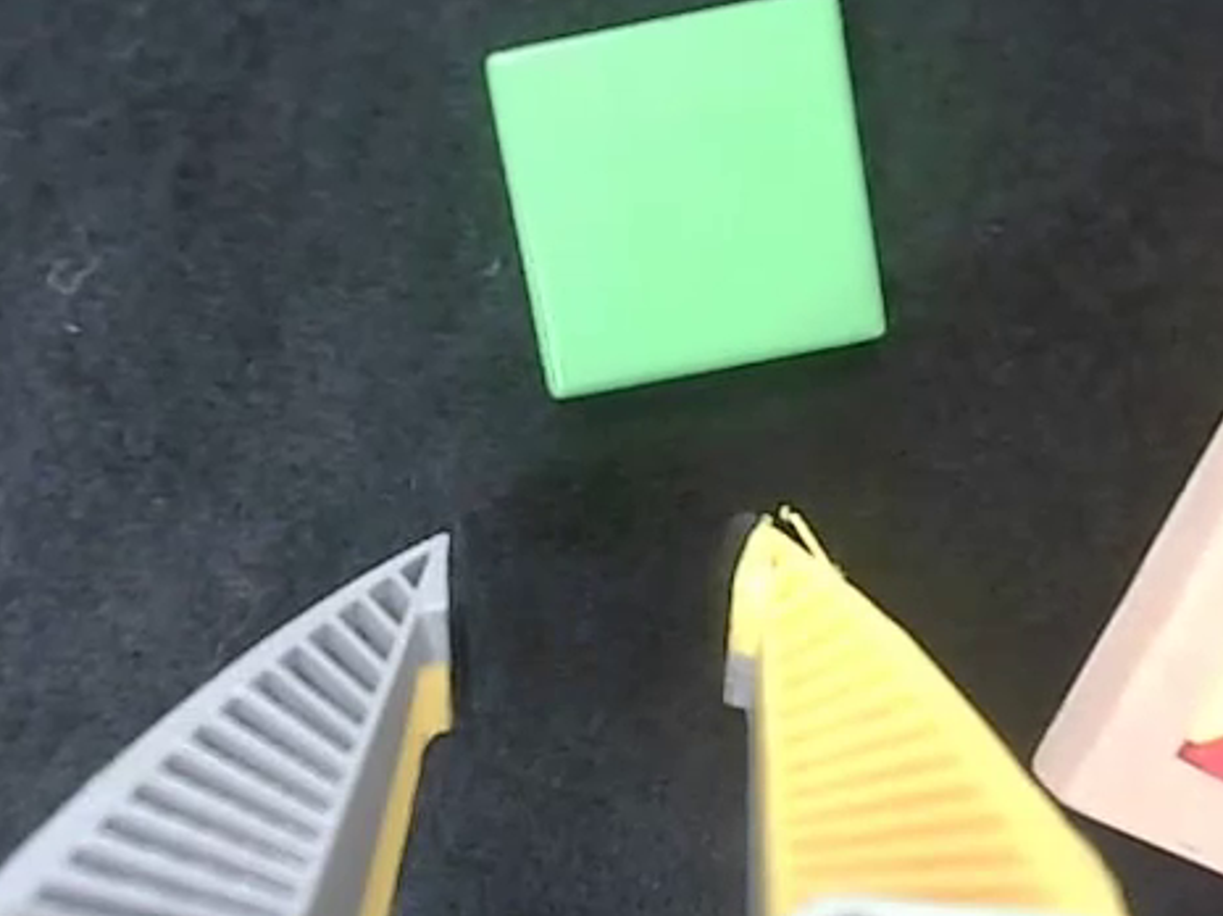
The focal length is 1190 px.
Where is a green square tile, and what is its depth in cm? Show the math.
Location: (685, 190)
Endpoints: (658, 19), (725, 370)
Apparent span = sqrt((725 - 658)**2 + (370 - 19)**2) = 357 px
Actual span ~ 3.5 cm
Distance from the camera = focal length * actual span / apparent span = 1190 * 3.5 / 357 = 11.7 cm
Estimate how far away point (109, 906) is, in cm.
7.9
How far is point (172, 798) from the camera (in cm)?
8.9
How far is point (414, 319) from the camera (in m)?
0.132
